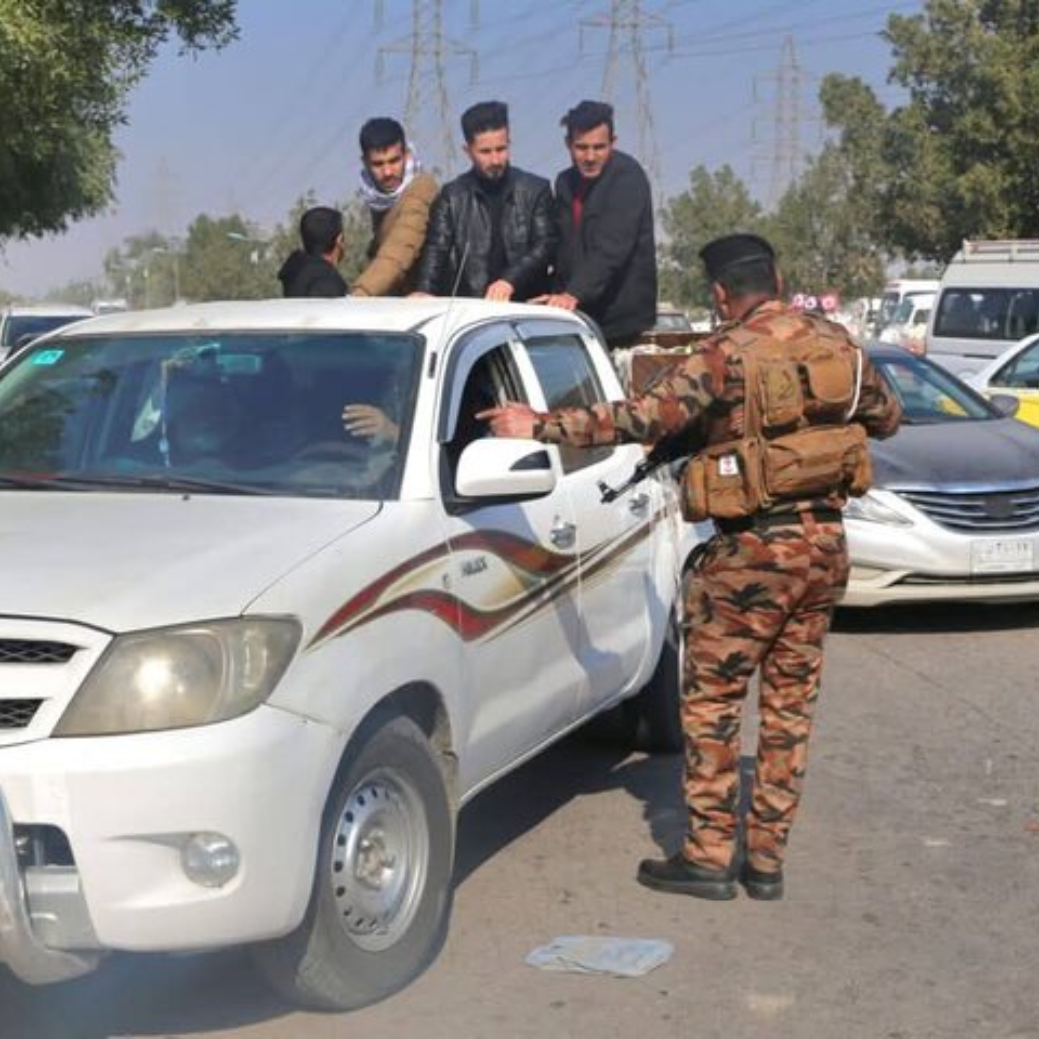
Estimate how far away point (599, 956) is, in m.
5.059
